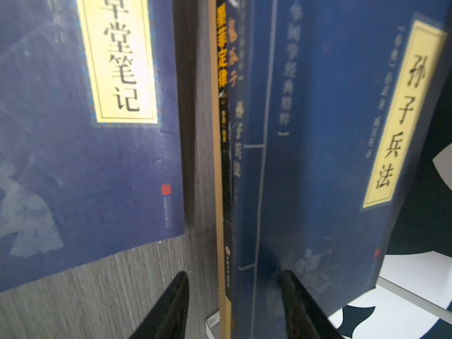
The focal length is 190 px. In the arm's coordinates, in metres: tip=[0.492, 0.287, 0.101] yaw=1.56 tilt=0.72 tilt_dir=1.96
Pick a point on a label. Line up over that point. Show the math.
Label: at (425, 41)
Spot straight below the gripper: (184, 230)
Gap right in the image ≈ 0.094 m
Gap up in the image ≈ 0.110 m
Image right, in the arm's axes = (cos(yaw), sin(yaw)) = (cos(1.56), sin(1.56)) = (0.011, 1.000)
Image up, in the arm's axes = (-sin(yaw), cos(yaw)) = (-1.000, 0.011)
Move = gap right × image right + gap up × image up = 0.094 × (0.011, 1.000) + 0.110 × (-1.000, 0.011) = (-0.109, 0.095) m
Target = tip + move = (0.492, 0.287) + (-0.109, 0.095) = (0.383, 0.382) m
Distance to move = √((-0.109)² + 0.095²) = 0.145 m
Lined up already (within 0.02 m)? 0.145 ≥ 0.02, so no
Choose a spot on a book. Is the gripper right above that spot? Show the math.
Book: at (81, 197)
Spot straight below the gripper: (184, 230)
Gap right in the image ≈ -0.054 m
Gap up in the image ≈ 0.034 m
Image right, in the arm's axes = (cos(yaw), sin(yaw)) = (cos(1.56), sin(1.56)) = (0.011, 1.000)
Image up, in the arm's axes = (-sin(yaw), cos(yaw)) = (-1.000, 0.011)
Move = gap right × image right + gap up × image up = -0.054 × (0.011, 1.000) + 0.034 × (-1.000, 0.011) = (-0.035, -0.054) m
Target = tip + move = (0.492, 0.287) + (-0.035, -0.054) = (0.457, 0.233) m
Distance to move = √((-0.035)² + (-0.054)²) = 0.064 m
Lined up (within 0.02 m)? 0.064 ≥ 0.02, so no
